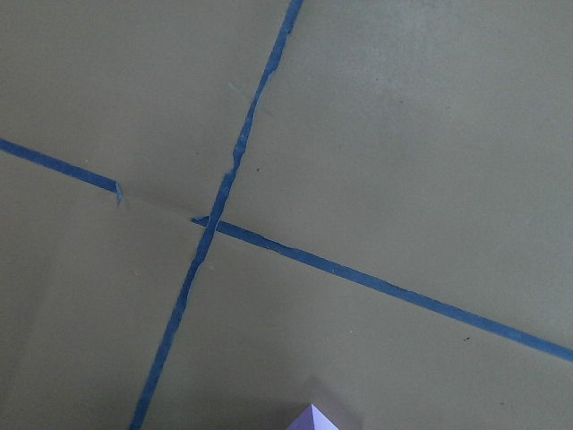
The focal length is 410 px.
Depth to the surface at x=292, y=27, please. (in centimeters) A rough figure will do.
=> 36 cm
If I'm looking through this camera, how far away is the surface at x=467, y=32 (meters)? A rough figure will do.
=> 0.36 m
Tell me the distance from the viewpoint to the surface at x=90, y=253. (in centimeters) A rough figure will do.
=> 36 cm
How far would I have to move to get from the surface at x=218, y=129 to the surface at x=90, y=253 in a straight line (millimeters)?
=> 156 mm
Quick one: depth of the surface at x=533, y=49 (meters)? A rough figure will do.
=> 0.36 m
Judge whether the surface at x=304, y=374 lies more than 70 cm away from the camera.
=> nope
